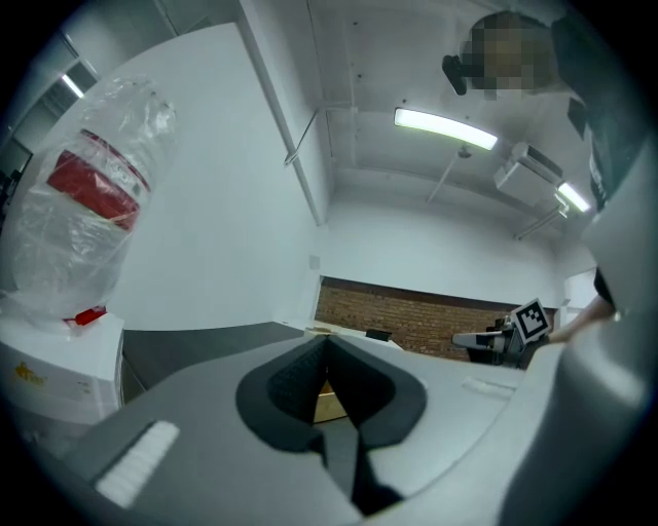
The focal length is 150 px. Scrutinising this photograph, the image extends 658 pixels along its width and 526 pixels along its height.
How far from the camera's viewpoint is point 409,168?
205.1 cm

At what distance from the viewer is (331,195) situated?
2.513 meters

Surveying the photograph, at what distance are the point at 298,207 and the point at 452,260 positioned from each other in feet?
7.703

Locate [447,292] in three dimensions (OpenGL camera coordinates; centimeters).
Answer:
(176.7, -42.3, -191.8)

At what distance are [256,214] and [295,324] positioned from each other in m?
1.095

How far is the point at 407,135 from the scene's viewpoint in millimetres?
1566

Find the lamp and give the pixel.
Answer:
(445,127)

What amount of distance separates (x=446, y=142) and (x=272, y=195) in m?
2.311

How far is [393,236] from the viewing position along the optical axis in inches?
88.44

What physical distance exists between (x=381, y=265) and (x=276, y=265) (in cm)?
150.3

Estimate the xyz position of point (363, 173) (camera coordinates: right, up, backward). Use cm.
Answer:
(58.7, 144.7, -224.7)

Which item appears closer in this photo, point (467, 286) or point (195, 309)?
point (195, 309)

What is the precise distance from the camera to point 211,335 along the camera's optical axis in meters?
0.581

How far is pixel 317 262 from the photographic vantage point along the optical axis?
7.038 ft

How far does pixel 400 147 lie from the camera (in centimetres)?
177.2

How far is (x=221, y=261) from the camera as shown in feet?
2.317

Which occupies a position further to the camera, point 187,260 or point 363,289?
point 363,289

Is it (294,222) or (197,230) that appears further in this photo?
(294,222)
